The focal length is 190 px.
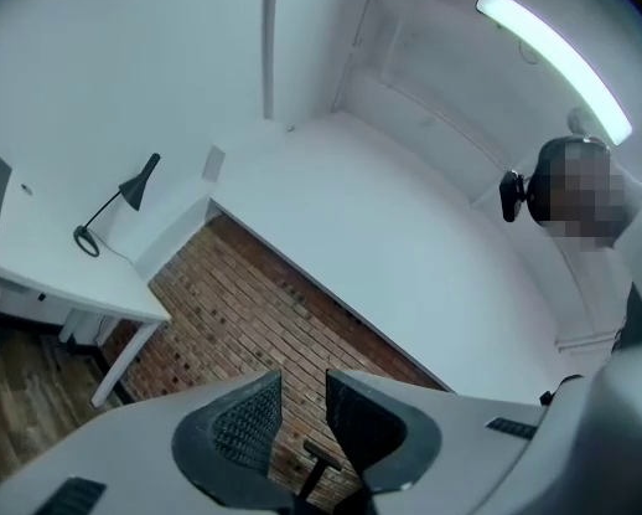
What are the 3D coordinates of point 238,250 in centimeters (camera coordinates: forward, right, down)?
(107.4, -50.0, -5.2)

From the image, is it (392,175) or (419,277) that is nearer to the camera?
(419,277)

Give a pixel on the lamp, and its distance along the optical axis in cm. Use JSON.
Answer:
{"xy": [136, 189], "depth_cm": 52.6}

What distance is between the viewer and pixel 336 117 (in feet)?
5.159

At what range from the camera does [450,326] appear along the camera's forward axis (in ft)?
3.330

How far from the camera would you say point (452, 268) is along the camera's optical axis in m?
1.176

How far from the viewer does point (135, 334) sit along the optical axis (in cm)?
60.2

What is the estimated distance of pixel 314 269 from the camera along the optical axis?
97.6 cm

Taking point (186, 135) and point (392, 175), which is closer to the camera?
point (186, 135)

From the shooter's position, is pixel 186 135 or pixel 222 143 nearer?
pixel 186 135

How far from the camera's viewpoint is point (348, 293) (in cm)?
96.7

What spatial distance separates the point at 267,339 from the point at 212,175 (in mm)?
1024

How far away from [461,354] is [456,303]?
1.087 ft

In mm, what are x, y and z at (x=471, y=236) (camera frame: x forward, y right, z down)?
(1343, 1237, -197)

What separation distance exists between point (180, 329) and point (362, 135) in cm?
199.2

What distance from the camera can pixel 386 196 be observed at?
1.274 metres

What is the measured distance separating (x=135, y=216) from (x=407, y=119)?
6.969ft

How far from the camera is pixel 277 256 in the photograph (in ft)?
3.619
